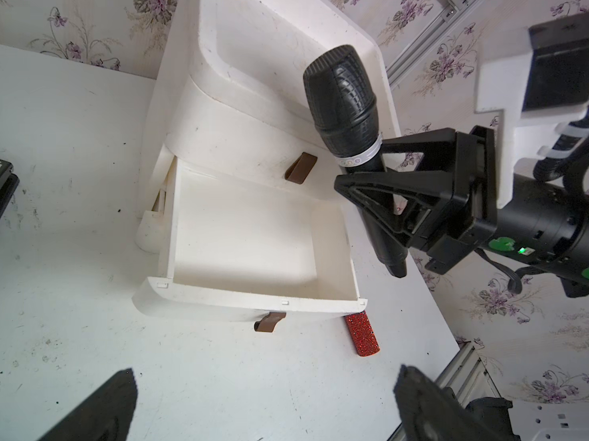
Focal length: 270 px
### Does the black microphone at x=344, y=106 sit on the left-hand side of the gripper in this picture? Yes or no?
no

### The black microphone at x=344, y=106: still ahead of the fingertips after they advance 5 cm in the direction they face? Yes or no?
yes

